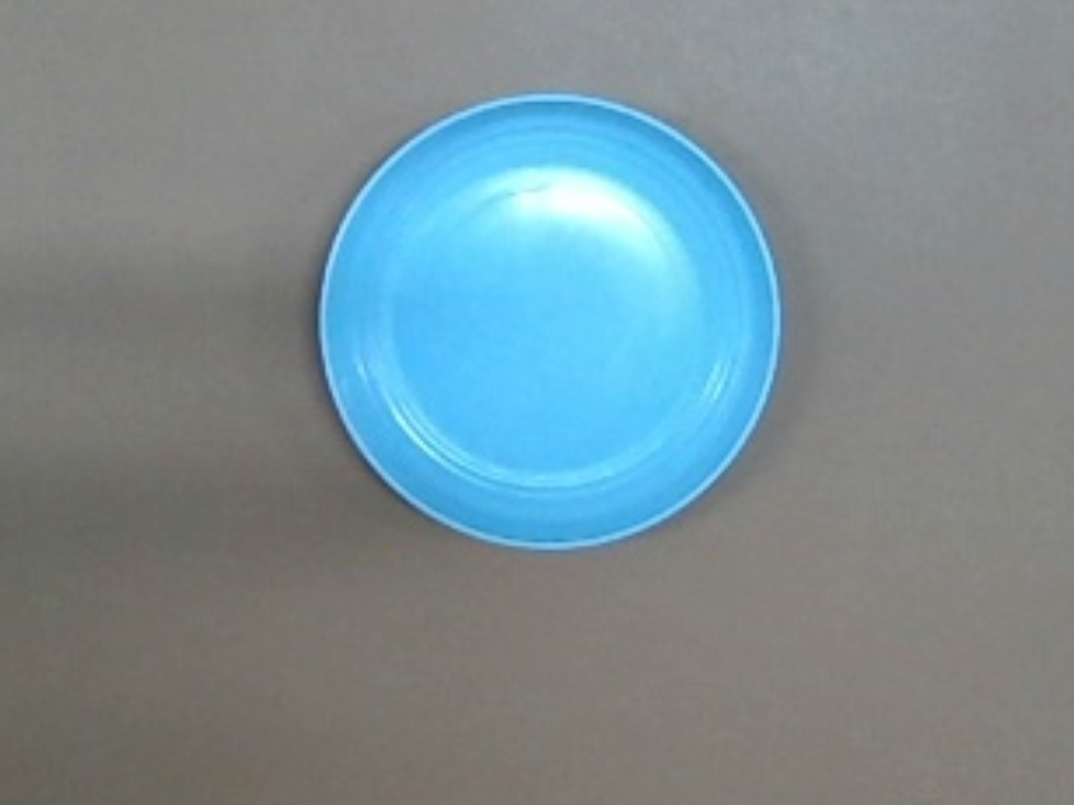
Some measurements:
The breadth of the blue plate is about 196 millimeters.
The distance from the camera to the blue plate is 598 millimeters.
